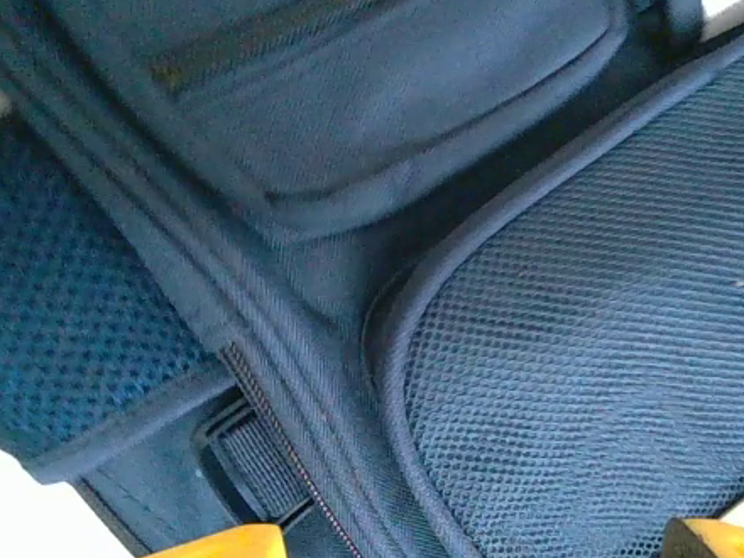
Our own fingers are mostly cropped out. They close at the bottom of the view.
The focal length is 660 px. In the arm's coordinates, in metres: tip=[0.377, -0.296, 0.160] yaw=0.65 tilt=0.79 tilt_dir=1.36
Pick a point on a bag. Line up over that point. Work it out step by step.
Bag: at (457, 271)
Where the gripper would land: (281, 467)
Gap right in the image ≈ 0.029 m
Gap up in the image ≈ 0.045 m
Image right, in the arm's axes = (cos(yaw), sin(yaw)) = (cos(0.65), sin(0.65)) = (0.796, 0.605)
Image up, in the arm's axes = (-sin(yaw), cos(yaw)) = (-0.605, 0.796)
Move = gap right × image right + gap up × image up = 0.029 × (0.796, 0.605) + 0.045 × (-0.605, 0.796) = (-0.004, 0.053) m
Goal = tip + move = (0.377, -0.296) + (-0.004, 0.053) = (0.373, -0.243) m
Length of the move = √((-0.004)² + 0.053²) = 0.053 m
Lined up already (within 0.02 m)? 0.053 ≥ 0.02, so no
